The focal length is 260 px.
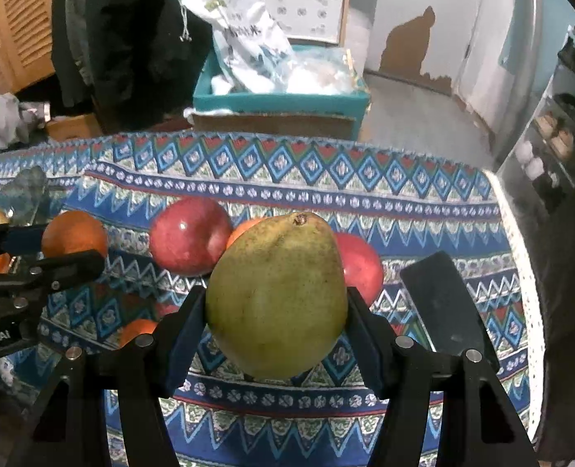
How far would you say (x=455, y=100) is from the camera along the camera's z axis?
4.243ft

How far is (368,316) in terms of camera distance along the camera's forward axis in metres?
0.090

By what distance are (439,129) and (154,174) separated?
1.307m

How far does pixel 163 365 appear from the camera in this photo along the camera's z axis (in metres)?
0.064

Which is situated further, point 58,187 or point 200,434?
point 58,187

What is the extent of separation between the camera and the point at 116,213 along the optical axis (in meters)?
0.242

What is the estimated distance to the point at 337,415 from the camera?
6.55 inches

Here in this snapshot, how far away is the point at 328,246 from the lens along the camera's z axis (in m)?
0.095

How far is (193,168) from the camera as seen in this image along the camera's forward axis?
0.285 m

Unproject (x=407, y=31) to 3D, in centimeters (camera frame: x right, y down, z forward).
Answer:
(73.3, -117.5, 102.3)

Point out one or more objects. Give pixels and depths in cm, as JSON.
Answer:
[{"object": "green pear", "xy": [279, 294], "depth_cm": 8.4}]

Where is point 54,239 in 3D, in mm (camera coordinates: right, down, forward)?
(-131, 5, 99)

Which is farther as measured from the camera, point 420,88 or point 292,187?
point 420,88

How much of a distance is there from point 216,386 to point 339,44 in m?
0.790

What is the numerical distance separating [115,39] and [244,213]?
531 millimetres

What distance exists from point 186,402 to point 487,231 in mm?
378

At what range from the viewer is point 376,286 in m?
0.176

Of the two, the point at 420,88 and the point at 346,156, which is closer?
the point at 346,156
